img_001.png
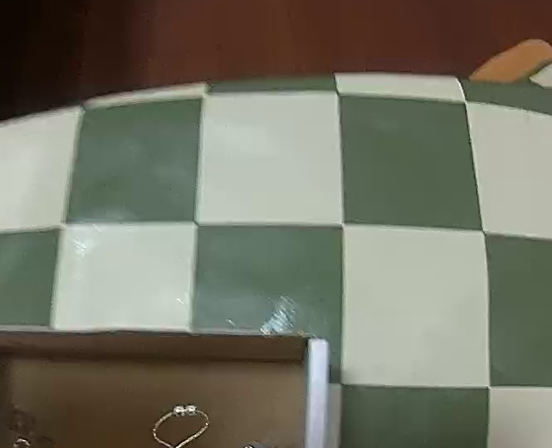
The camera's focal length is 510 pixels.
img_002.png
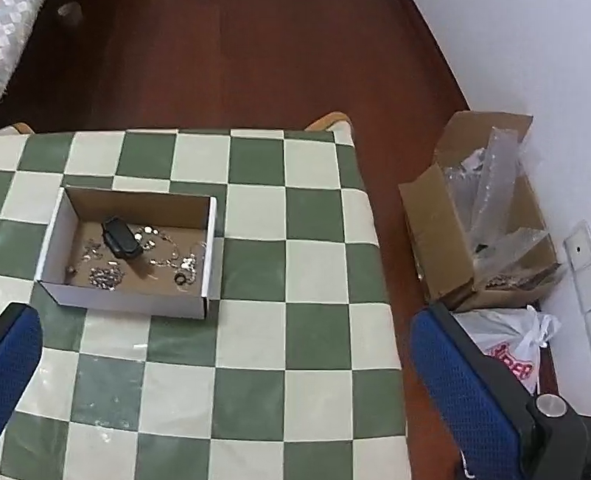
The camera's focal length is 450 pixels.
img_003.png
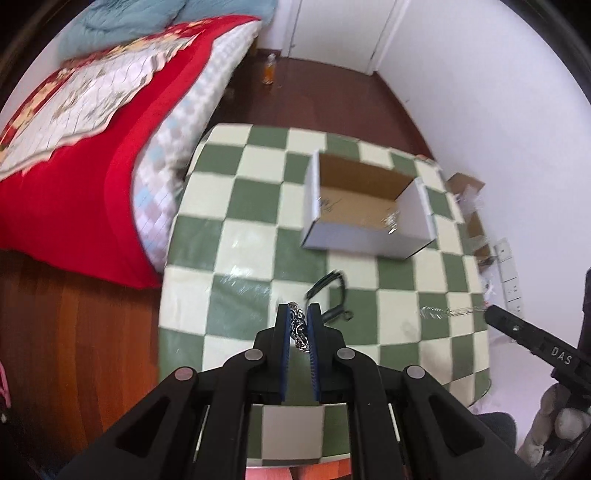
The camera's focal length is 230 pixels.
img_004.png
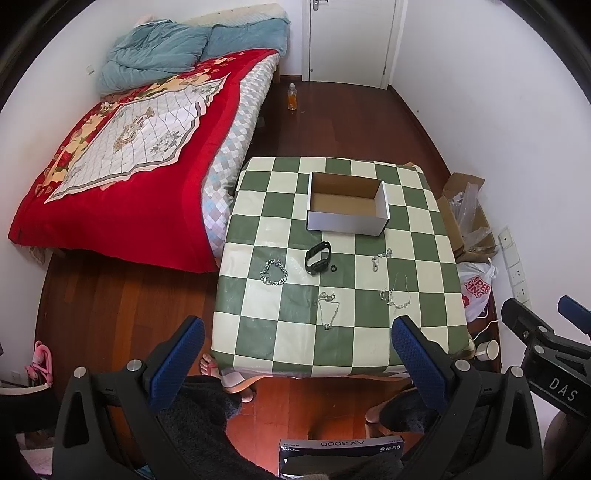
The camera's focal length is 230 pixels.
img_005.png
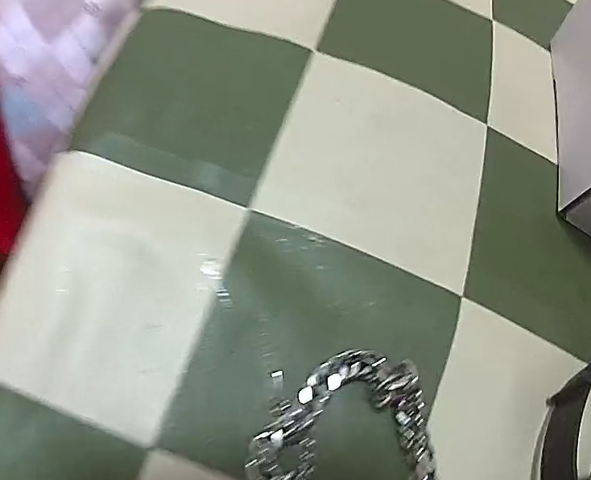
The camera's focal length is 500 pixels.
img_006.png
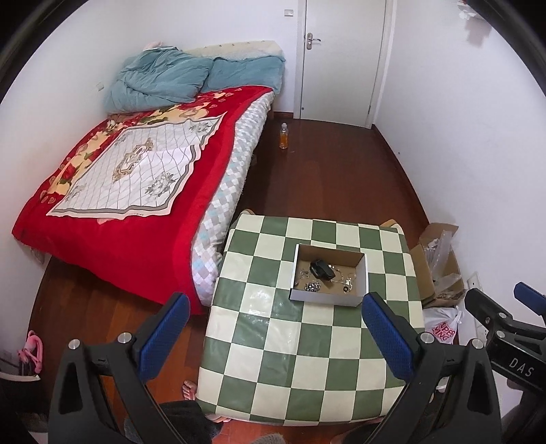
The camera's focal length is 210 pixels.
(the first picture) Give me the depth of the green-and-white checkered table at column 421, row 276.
24.7 centimetres
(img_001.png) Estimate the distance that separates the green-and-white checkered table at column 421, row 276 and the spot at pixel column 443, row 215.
3.6 centimetres
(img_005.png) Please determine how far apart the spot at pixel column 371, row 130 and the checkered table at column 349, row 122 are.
0.8 centimetres
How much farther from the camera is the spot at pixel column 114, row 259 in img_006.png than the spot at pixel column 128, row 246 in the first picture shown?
28.0 centimetres
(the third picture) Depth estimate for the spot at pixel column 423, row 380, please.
5.5 centimetres
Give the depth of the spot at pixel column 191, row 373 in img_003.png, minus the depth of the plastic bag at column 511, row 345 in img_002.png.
-70.2 centimetres
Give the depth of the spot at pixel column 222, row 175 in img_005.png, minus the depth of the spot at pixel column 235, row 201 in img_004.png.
-39.4 centimetres
